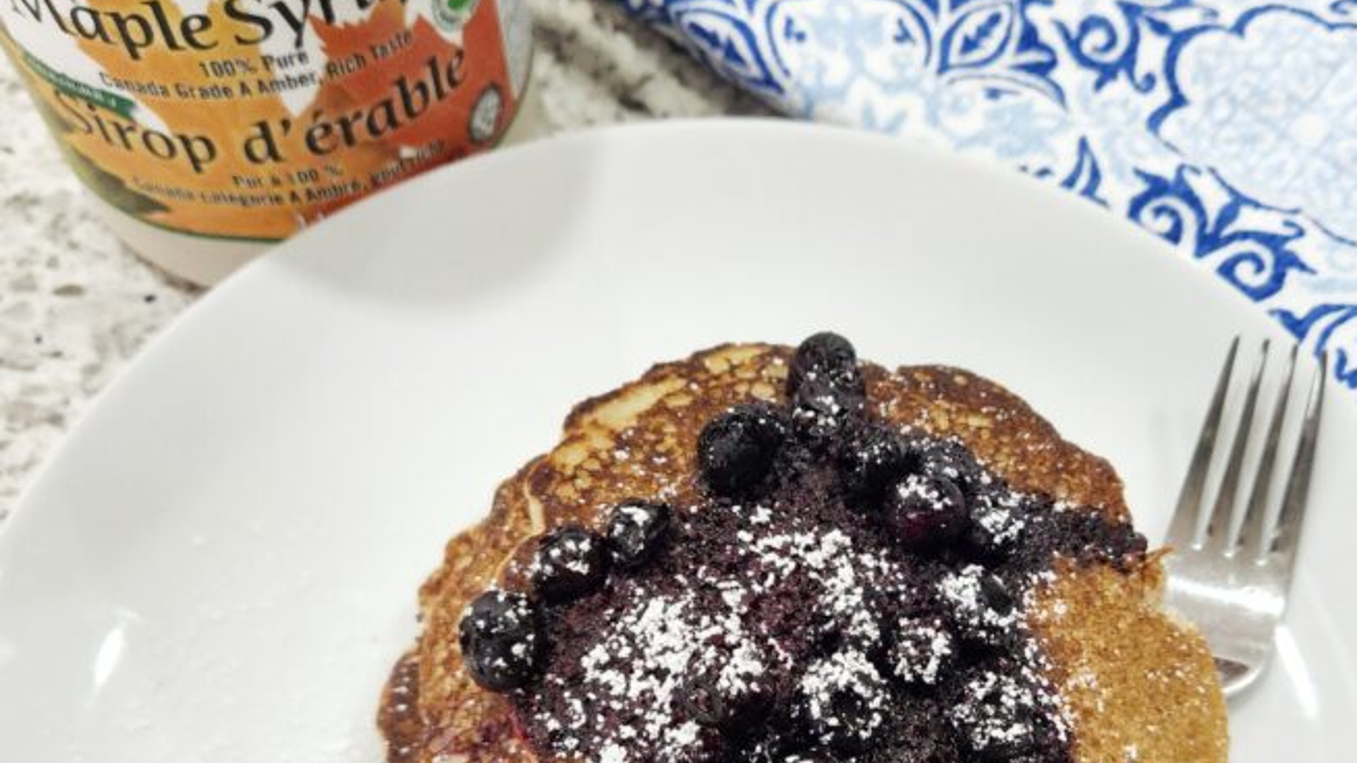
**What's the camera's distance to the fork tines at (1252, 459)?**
Close to 39.3 cm.

